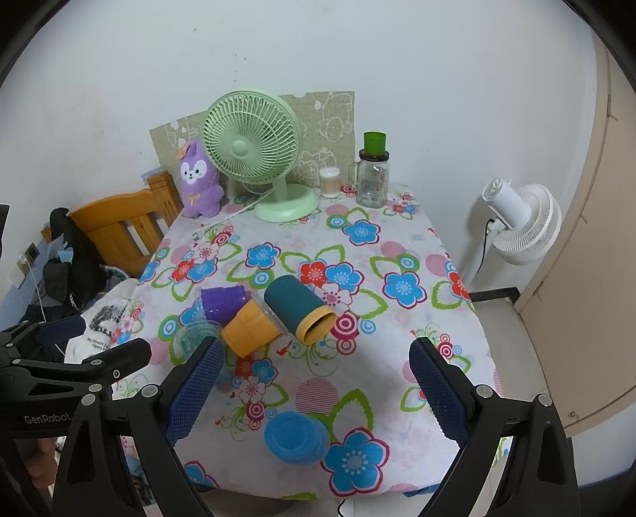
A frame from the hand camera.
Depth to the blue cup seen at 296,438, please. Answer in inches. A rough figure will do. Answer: It's 8 inches away.
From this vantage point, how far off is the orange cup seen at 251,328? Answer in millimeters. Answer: Around 323 millimeters.
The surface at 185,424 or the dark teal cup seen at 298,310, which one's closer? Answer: The surface at 185,424 is closest.
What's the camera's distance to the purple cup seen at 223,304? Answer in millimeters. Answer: Somewhere near 356 millimeters.
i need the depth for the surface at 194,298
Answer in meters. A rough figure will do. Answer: Maybe 0.44 meters.
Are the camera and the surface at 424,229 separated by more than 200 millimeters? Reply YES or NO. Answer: YES
